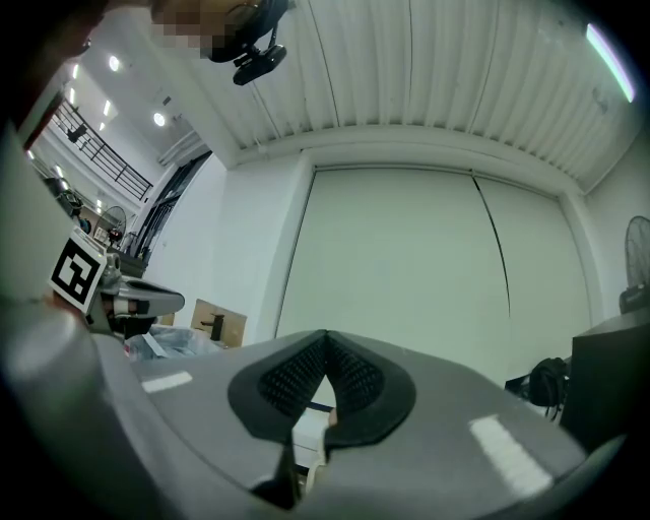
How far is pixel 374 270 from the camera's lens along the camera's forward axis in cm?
104.6

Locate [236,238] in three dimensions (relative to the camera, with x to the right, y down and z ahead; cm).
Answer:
(-78.4, -16.7, 120.2)

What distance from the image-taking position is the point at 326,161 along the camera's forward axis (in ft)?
5.07

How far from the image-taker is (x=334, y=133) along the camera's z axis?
1.36 metres

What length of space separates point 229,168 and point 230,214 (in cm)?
106.1

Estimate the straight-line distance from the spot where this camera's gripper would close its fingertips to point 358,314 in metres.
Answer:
0.94

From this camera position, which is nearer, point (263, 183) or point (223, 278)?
point (223, 278)

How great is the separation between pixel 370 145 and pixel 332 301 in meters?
1.51

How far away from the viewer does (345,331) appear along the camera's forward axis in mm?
937

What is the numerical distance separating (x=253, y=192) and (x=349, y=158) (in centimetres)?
107.8

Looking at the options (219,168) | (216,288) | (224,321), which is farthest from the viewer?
(219,168)

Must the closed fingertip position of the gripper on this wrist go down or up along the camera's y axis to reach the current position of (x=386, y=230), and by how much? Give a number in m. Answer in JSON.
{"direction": "up", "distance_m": 0.268}

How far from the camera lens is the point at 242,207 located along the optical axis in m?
1.35

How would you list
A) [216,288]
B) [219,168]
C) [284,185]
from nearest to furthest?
[216,288] < [284,185] < [219,168]

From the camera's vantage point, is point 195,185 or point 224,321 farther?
point 195,185

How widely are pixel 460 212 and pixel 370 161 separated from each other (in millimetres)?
1027

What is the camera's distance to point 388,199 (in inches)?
48.98

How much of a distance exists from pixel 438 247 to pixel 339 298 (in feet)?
2.69

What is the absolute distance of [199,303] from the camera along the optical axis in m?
1.02

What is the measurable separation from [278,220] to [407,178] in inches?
49.91

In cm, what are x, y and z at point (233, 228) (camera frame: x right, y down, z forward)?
(-86.5, -27.2, 126.8)

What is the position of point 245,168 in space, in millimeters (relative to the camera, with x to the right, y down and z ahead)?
(-1067, -1168, 1693)

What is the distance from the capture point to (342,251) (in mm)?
1156

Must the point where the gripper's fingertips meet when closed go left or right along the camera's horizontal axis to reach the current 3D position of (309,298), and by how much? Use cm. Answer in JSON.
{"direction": "left", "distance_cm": 12.1}

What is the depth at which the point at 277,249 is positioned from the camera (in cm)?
106.4

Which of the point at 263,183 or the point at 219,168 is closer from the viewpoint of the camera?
the point at 263,183

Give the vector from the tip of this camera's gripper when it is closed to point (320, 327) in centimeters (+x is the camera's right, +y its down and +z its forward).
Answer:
(-3.7, 42.3, 87.5)
